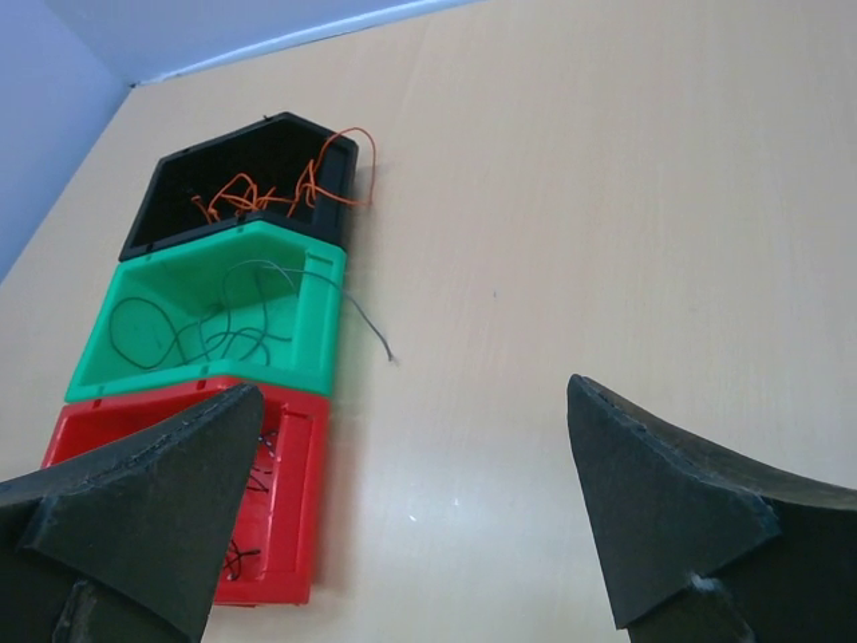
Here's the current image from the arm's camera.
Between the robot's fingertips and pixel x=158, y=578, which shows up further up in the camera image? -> The robot's fingertips are further up in the camera image.
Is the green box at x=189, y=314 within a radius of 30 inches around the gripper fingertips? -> yes
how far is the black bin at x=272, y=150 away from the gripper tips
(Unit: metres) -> Looks like 0.377 metres.
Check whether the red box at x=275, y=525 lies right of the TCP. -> no
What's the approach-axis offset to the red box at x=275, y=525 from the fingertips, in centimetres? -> The red box at x=275, y=525: 2.1 centimetres.
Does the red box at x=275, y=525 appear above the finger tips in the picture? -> No.
